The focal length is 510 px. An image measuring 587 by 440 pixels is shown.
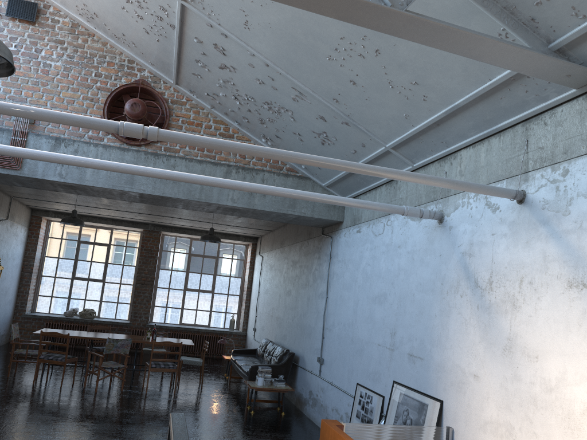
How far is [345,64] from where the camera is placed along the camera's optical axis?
5126 millimetres

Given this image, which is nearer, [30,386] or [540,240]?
[540,240]

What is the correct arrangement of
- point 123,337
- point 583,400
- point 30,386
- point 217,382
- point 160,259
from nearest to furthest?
point 583,400, point 30,386, point 123,337, point 217,382, point 160,259

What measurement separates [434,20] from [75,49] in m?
6.56

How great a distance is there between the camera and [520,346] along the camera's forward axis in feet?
13.4

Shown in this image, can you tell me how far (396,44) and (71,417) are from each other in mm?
6830

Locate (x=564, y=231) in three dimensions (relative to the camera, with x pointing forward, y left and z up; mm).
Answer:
(3788, -2018, -88)

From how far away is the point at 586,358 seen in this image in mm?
3438

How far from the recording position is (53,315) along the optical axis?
50.0 feet

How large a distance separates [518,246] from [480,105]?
130 centimetres

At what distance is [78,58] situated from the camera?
7.95m

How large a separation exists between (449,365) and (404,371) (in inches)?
37.4

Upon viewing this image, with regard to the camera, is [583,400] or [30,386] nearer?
[583,400]

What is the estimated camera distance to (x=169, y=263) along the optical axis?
54.6 ft

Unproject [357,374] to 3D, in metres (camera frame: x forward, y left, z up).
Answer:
(7.16, -0.91, -2.18)

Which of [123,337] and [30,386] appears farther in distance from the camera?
[123,337]

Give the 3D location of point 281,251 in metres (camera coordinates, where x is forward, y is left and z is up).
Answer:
(12.92, 0.30, -0.79)

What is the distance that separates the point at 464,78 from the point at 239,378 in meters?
9.59

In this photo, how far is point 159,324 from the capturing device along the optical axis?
624 inches

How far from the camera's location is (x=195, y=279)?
16.8m

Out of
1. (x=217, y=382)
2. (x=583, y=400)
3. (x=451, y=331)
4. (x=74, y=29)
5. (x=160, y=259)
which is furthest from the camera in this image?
(x=160, y=259)

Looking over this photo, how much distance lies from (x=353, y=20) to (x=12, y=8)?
263 inches

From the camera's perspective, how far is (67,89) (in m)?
7.85
